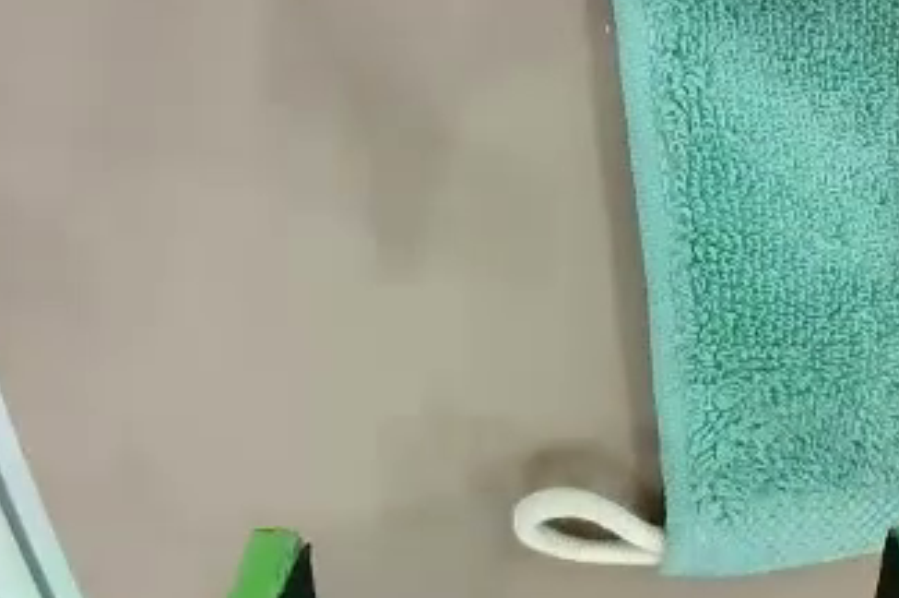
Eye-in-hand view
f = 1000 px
### Checking: how far is the small white loop tag from my camera right now? In cm, please. Round it.
Roughly 20 centimetres

### What is the real-world size of the small white loop tag at its longest? In cm, please. Round it.
Roughly 3 centimetres

